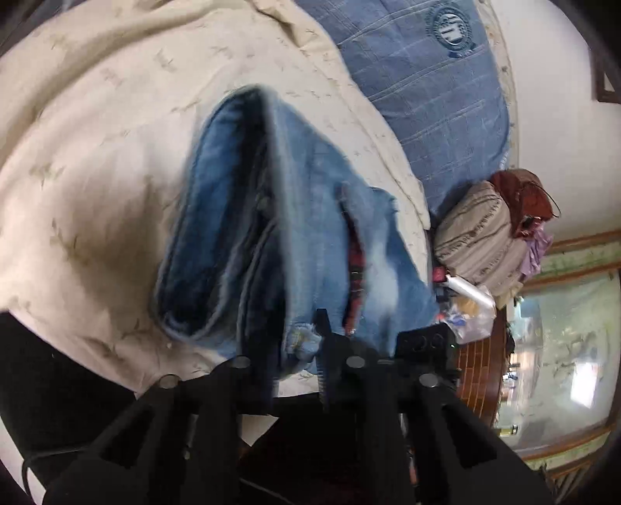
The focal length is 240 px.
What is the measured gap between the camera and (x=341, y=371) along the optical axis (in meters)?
0.076

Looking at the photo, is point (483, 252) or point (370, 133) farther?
point (483, 252)

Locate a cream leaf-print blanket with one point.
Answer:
(97,155)

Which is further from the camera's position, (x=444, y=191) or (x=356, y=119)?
(x=444, y=191)

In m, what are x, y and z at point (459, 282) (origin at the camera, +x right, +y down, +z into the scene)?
(0.525, 0.092, 0.673)

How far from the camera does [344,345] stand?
0.090 meters

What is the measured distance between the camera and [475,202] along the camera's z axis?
0.556 meters

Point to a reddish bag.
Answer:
(523, 194)

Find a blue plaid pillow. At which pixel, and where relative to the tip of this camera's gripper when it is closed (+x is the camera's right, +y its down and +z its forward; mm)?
[434,97], offset (294, -388, 257)

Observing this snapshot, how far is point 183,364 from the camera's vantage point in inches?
4.73

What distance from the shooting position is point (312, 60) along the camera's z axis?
0.292 m

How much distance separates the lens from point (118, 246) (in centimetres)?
10.0

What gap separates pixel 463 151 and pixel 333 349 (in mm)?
665

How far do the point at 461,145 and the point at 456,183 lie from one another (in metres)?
0.131

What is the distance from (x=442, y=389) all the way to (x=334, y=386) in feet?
0.121

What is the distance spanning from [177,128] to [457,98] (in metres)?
0.579

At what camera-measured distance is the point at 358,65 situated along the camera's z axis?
0.350 meters

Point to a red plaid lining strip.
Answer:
(355, 264)

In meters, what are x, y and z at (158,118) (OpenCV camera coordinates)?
(-0.097, -0.092, 0.119)

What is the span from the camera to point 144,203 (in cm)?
11.4

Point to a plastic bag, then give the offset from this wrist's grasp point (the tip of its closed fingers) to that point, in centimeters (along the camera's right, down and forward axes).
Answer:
(470, 303), offset (61.2, 14.2, 57.6)

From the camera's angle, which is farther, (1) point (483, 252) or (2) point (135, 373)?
(1) point (483, 252)
